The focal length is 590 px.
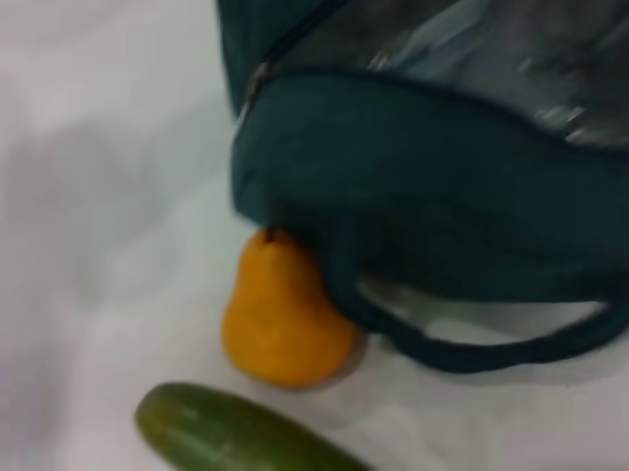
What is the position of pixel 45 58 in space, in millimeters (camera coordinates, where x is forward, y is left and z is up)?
(508, 233, 152)

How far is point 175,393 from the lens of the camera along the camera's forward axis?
0.290 metres

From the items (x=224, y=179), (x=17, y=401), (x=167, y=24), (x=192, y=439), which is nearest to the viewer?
(x=192, y=439)

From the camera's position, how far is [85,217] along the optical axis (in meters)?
0.406

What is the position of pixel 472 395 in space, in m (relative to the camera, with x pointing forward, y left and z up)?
(0.312, -0.079, -0.083)

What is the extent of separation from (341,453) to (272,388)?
0.197 feet

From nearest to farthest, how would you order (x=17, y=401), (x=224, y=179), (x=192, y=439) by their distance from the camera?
(x=192, y=439) → (x=17, y=401) → (x=224, y=179)

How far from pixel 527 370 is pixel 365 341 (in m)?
0.086

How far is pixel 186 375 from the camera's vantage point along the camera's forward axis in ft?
1.112

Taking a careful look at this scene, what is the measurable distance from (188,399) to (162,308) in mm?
92

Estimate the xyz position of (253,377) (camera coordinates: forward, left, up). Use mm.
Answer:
(332, 38, -78)

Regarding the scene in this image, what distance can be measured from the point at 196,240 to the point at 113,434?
0.127 metres

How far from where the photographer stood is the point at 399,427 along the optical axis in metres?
0.307

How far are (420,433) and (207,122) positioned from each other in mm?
276

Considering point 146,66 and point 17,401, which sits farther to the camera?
point 146,66

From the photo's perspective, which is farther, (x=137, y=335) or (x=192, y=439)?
(x=137, y=335)

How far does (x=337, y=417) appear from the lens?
12.29 inches

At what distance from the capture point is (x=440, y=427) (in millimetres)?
305

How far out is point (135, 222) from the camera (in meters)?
0.402

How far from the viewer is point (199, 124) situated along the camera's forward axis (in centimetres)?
45.3

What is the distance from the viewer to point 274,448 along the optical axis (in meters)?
0.269

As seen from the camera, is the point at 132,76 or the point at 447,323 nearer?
the point at 447,323

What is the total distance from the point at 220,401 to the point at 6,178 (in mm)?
256
